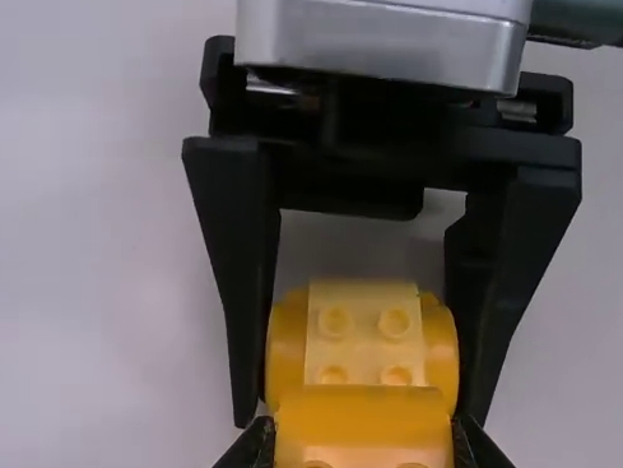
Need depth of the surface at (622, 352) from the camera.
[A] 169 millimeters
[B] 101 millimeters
[A] 169 millimeters
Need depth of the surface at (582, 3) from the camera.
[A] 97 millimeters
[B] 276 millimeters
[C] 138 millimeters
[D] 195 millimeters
[A] 97 millimeters
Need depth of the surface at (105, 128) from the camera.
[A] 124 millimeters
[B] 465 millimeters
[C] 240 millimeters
[C] 240 millimeters
